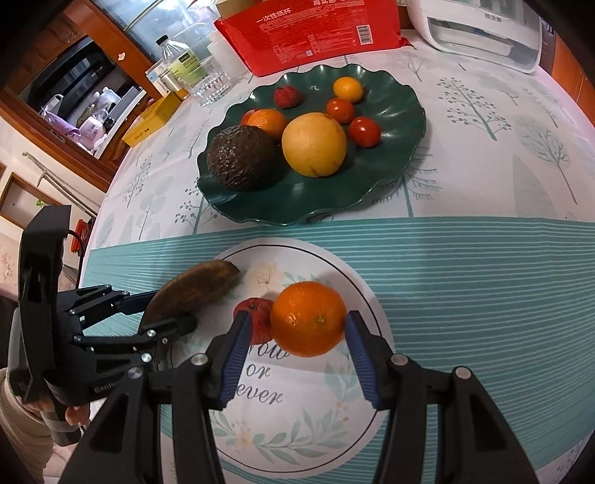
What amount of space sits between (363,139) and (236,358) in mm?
181

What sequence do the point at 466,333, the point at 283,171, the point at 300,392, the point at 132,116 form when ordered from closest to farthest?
1. the point at 466,333
2. the point at 300,392
3. the point at 283,171
4. the point at 132,116

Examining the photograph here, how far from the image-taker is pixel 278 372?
149 mm

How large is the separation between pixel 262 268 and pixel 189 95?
56.8 centimetres

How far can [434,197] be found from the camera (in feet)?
0.490

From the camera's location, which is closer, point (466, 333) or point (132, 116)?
point (466, 333)

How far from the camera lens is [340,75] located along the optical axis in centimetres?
21.5

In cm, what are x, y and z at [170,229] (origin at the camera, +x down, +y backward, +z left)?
(-3.2, -24.6, 15.8)

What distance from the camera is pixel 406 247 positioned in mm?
147

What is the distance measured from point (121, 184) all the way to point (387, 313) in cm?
58.0

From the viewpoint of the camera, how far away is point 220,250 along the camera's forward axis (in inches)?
8.02

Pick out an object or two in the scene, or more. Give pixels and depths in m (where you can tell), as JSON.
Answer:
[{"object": "glass", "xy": [209, 84]}, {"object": "dark green wavy plate", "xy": [402, 111], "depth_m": 0.166}, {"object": "red packet", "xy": [308, 29]}, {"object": "dark rough fruit", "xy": [242, 156], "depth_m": 0.165}, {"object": "white plate", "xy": [319, 390], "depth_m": 0.135}, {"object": "big yellow fruit", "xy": [314, 145], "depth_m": 0.149}]

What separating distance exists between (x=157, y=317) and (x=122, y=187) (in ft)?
1.341

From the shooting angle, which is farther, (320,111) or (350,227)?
(320,111)

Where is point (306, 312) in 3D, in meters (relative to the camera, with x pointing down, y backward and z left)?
(0.029, -0.117, -0.004)

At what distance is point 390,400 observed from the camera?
0.063m

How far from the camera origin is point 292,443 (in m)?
0.125

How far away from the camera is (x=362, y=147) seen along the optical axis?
18.0 cm
